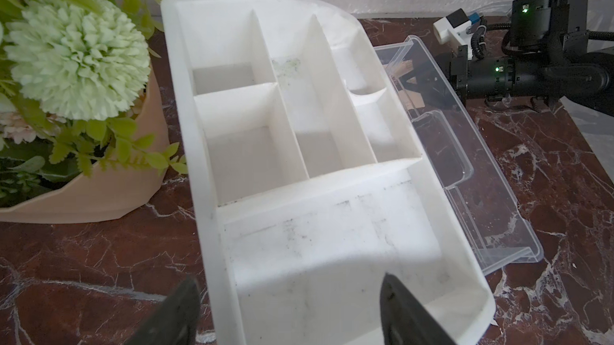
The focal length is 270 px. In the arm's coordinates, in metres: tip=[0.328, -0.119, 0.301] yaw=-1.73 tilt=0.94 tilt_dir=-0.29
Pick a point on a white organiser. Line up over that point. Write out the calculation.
White organiser: at (323, 207)
Where the gripper would land: (266, 285)
Gap right in the picture ≈ 0.041 m
Gap up in the picture ≈ 0.048 m
Picture right, in the arm's axes = (cos(yaw), sin(yaw)) = (cos(-1.73), sin(-1.73)) = (-0.159, -0.987)
Picture up, in the arm's axes = (-sin(yaw), cos(yaw)) = (0.987, -0.159)
Move = gap right × picture right + gap up × picture up = 0.041 × (-0.159, -0.987) + 0.048 × (0.987, -0.159) = (0.041, -0.048) m
New position = tip + move = (0.328, -0.119) + (0.041, -0.048) = (0.369, -0.167) m
Length of the move = √(0.041² + (-0.048)²) = 0.063 m
Lined up already (within 0.02 m)? 0.063 ≥ 0.02, so no
